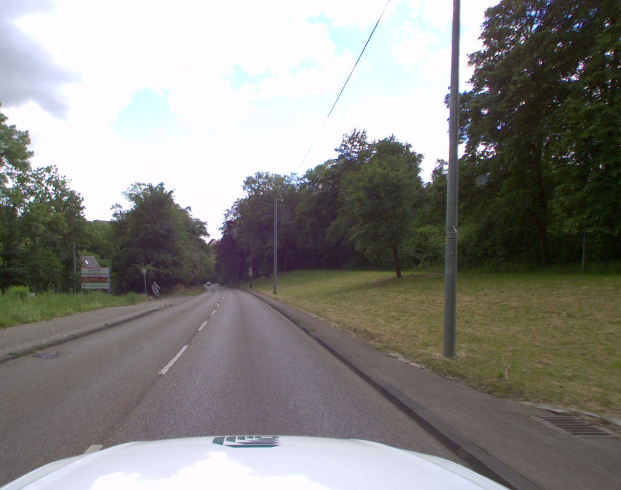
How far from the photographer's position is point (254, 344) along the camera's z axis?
9.68m

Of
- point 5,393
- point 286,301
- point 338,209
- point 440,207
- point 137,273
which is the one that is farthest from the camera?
point 338,209

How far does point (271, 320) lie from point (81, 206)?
5362cm

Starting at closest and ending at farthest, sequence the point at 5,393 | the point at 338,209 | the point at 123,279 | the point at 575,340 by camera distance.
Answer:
the point at 5,393 < the point at 575,340 < the point at 123,279 < the point at 338,209

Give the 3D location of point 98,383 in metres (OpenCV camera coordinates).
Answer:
(-3.22, 2.07, 5.55)

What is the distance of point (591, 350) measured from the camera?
7.35m

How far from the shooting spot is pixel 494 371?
643 cm

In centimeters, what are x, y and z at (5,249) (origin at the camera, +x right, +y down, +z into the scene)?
(-3775, 32, 4469)

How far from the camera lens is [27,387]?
523 cm

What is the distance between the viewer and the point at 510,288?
1676cm

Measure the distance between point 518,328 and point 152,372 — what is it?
25.5 ft

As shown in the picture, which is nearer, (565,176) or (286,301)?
(565,176)

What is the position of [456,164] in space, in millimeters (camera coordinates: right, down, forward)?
(2331, -1290, 7482)

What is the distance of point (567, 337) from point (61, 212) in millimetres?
62715

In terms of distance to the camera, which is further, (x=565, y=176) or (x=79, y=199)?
(x=79, y=199)

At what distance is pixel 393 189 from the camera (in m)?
30.5

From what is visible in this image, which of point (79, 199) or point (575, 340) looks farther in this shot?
point (79, 199)

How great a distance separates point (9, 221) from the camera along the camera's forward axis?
44.5 meters

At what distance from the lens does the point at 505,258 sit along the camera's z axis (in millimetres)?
31462

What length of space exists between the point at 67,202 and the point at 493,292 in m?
58.5

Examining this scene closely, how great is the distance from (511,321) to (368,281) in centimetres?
2153

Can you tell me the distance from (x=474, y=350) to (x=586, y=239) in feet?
78.0

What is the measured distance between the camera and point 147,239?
4314cm
